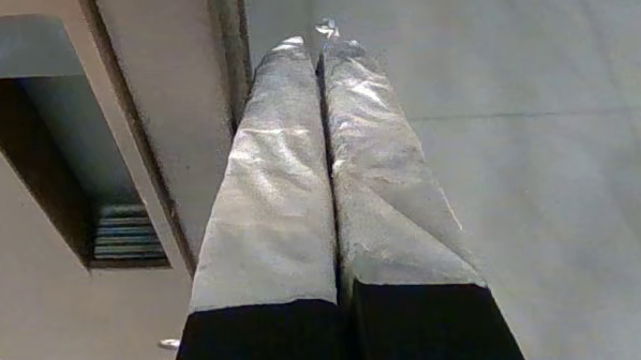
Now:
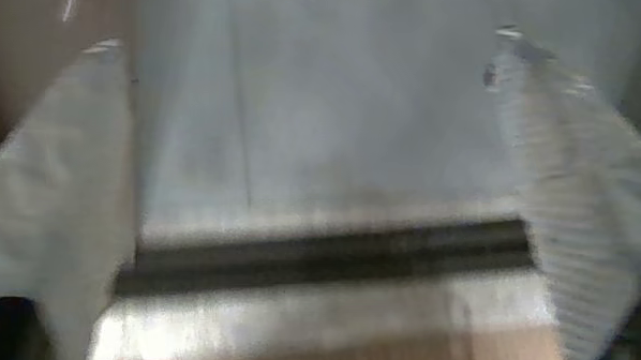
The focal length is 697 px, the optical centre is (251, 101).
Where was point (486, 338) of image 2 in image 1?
out of view
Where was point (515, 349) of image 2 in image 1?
out of view
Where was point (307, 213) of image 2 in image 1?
out of view
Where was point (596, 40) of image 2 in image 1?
out of view
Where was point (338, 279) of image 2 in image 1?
out of view
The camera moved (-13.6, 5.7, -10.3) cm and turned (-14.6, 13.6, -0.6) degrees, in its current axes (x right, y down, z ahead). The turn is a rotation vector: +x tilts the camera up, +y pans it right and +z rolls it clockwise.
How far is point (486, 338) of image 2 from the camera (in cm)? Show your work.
In image 1: out of view, so can't triangulate
Depth: about 116.8 cm
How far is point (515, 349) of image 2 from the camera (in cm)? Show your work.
In image 1: out of view, so can't triangulate
Depth: about 116.9 cm
